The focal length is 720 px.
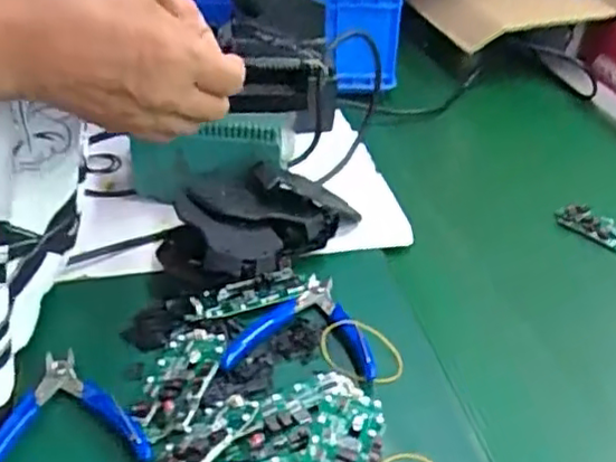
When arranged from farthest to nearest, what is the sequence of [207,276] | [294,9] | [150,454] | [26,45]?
[294,9] → [207,276] → [150,454] → [26,45]

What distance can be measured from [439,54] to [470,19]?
0.075m

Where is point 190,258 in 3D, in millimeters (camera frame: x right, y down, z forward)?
(-93, 22, 579)

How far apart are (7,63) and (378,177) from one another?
44.7cm

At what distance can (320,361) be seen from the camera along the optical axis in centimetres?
52.3

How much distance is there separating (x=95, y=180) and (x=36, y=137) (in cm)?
25.4

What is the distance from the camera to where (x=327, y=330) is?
21.38 inches

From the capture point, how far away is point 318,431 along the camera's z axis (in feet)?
1.500

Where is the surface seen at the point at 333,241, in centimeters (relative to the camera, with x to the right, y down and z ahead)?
(2.3, 0.9, 64.3)

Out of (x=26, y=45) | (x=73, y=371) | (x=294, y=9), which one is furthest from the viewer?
(x=294, y=9)

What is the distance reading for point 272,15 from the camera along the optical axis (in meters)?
0.821

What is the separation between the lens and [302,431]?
0.461 m

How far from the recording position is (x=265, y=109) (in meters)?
0.672

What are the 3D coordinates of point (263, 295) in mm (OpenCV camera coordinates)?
(-36, 52, 580)

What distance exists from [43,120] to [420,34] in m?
0.808

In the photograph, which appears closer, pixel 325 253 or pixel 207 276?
pixel 207 276

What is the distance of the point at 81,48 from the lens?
0.362 meters

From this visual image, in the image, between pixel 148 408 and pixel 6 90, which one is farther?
pixel 148 408

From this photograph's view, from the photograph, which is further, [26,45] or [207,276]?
[207,276]

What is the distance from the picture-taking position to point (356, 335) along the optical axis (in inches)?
20.77

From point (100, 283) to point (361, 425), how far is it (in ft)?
0.887

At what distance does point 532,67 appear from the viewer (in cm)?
101.5

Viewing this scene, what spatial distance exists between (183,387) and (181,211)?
0.571 feet
